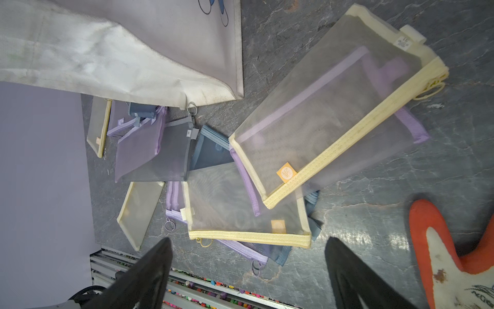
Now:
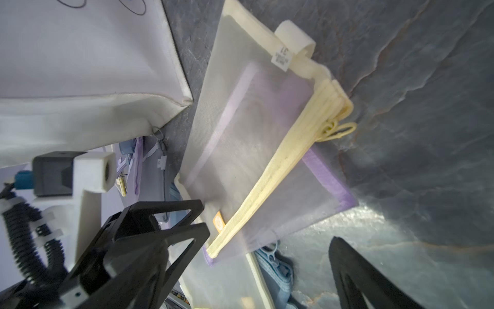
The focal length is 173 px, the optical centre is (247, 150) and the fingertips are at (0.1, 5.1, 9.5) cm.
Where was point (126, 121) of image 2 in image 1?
[175, 92]
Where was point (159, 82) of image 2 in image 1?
[228, 76]
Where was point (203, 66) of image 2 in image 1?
[262, 79]
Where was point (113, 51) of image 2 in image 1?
[211, 47]
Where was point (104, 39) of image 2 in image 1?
[209, 37]
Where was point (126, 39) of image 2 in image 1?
[218, 41]
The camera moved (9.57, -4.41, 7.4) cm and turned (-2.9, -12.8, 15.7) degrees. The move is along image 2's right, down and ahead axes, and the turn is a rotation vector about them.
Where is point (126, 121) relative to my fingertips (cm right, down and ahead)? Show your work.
In image 1: (175, 92)
Lens distortion: small
Corrected for the turn = (175, 92) rotated by (2.9, 12.8, -15.7) degrees = (203, 102)
Shift in x = 203 - 126 = 77 px
Pixels from centre = 203 - 247 = -44 px
Depth = (focal length × move right - pixels from centre × move ahead) / shift = (173 × 9.57 - (-44) × 7.4) / 77 = (1655.61 - (-325.6)) / 77 = 1981.21 / 77 = 25.7 cm
Right of the camera ≈ -18.0 cm
Down from the camera ≈ -4.0 cm
Offset = (right, down, depth) - fingertips = (-18.0, -4.0, 25.7) - (0.1, 5.1, 9.5) = (-18.1, -9.1, 16.2) cm
Between the fingers? no
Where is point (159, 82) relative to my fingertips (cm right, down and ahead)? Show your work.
In image 1: (228, 76)
Lens distortion: small
Corrected for the turn = (228, 76) rotated by (2.9, 12.8, -15.7) degrees = (246, 69)
Shift in x = 246 - 159 = 87 px
Pixels from centre = 246 - 247 = -1 px
Depth = (focal length × move right - pixels from centre × move ahead) / shift = (173 × 9.57 - (-1) × 7.4) / 87 = (1655.61 - (-7.4)) / 87 = 1663.01 / 87 = 19.1 cm
Right of the camera ≈ -9.7 cm
Down from the camera ≈ -7.0 cm
Offset = (right, down, depth) - fingertips = (-9.7, -7.0, 19.1) - (0.1, 5.1, 9.5) = (-9.8, -12.1, 9.6) cm
Between the fingers? no
